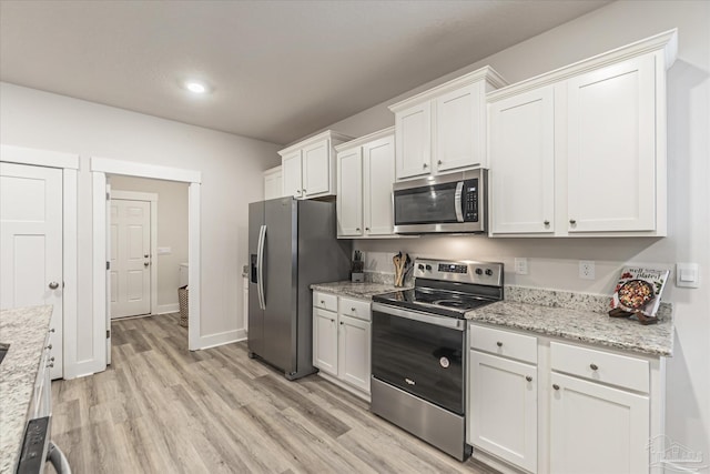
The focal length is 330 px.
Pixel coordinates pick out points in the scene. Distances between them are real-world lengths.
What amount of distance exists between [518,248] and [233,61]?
2.57m

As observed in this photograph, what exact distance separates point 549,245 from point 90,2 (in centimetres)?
320

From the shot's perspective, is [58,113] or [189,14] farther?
[58,113]

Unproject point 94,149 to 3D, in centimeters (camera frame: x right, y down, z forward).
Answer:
(-263, -89, 336)

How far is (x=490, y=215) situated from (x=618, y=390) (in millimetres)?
1128

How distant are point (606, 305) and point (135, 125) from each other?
14.8 feet

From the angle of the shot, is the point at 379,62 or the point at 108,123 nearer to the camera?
the point at 379,62

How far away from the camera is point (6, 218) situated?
2930mm

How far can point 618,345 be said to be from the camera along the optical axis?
1444 millimetres

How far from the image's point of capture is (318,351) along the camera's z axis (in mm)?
3170

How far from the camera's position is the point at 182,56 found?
2.53 m

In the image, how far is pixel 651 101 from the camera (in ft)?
5.31

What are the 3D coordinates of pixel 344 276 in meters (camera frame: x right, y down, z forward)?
(-0.11, 0.42, 3.53)

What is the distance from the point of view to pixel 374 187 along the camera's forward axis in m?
3.01

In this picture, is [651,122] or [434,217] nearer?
[651,122]

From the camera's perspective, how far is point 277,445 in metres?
2.19

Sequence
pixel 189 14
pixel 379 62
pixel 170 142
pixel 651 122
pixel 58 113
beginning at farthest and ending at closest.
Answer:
pixel 170 142 > pixel 58 113 > pixel 379 62 > pixel 189 14 > pixel 651 122

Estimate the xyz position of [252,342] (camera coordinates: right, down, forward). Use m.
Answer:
(-1.14, 1.18, 3.71)

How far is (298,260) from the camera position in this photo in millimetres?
3170

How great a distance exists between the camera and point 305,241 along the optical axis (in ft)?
10.5

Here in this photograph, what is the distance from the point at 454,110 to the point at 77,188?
355 centimetres

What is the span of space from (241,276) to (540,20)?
4.05m

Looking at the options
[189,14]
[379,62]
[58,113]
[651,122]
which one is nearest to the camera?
[651,122]
